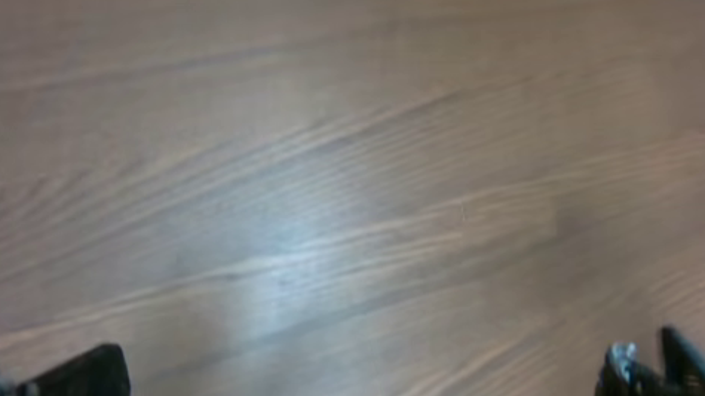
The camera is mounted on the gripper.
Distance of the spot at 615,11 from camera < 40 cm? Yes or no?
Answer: No.
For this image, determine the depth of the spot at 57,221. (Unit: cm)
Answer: 43.1 cm.
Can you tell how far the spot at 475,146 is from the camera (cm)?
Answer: 54.6 cm.
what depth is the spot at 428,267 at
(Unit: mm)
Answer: 501 mm.
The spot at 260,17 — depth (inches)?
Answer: 20.5 in.
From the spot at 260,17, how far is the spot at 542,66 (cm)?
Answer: 34.4 cm.
